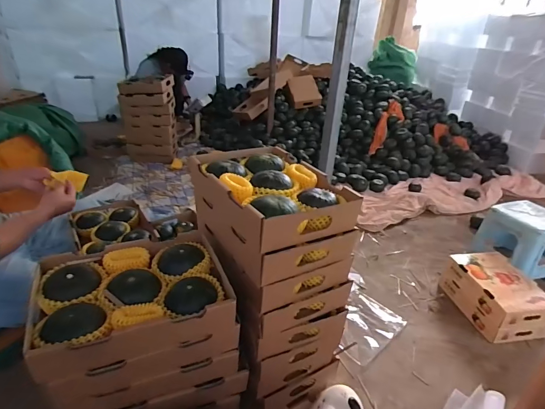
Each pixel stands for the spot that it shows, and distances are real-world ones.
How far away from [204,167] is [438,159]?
7.396ft

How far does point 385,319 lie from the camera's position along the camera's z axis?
1.264 metres

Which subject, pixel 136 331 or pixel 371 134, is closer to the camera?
pixel 136 331

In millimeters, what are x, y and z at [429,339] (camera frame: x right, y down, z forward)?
(539, 465, 1207)

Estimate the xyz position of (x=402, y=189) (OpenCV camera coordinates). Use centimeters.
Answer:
(82.6, -9.4, 224.5)

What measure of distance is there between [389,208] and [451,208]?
0.386 metres

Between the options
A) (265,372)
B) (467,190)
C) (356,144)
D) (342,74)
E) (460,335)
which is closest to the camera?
(265,372)

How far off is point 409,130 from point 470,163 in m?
0.476

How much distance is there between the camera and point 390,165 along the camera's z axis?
7.883 ft

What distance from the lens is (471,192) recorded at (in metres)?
2.189

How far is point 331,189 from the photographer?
28.35 inches

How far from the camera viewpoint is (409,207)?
6.580 feet

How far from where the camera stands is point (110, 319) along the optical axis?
54.3 centimetres

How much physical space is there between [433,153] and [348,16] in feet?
5.029

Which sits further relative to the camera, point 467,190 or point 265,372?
point 467,190

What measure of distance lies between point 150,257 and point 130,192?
5.509 ft

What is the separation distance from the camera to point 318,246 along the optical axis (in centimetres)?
65.6

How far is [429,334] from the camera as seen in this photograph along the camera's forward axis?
1.230 m

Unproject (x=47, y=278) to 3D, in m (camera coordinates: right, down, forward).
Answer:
(-0.413, 0.135, 0.624)

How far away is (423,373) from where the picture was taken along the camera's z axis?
109.0 cm

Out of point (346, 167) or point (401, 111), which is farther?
point (401, 111)

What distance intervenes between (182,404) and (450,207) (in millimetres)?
1893

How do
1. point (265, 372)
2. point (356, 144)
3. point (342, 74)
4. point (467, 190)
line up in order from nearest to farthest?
point (265, 372), point (342, 74), point (467, 190), point (356, 144)
